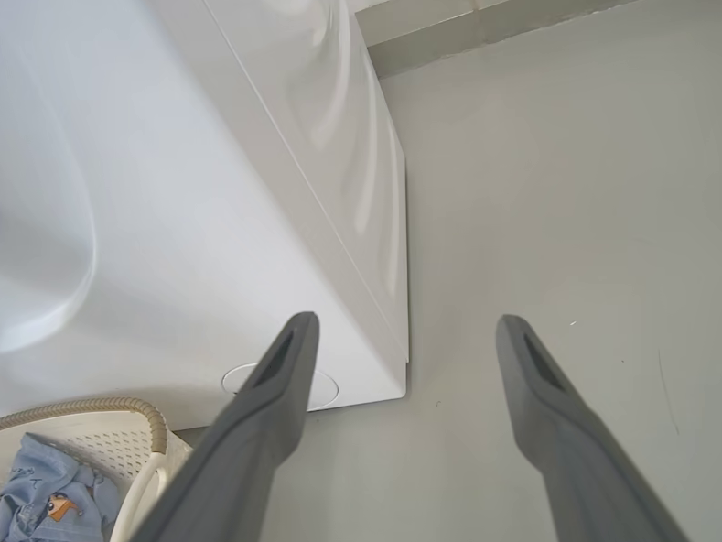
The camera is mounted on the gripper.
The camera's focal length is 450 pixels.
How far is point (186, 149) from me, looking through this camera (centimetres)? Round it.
24 centimetres
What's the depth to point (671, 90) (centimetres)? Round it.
58 centimetres
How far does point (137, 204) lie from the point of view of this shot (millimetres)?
265 millimetres
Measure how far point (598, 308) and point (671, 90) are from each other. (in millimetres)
372 millimetres
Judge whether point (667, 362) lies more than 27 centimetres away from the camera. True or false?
true
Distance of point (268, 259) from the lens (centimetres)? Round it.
30 centimetres
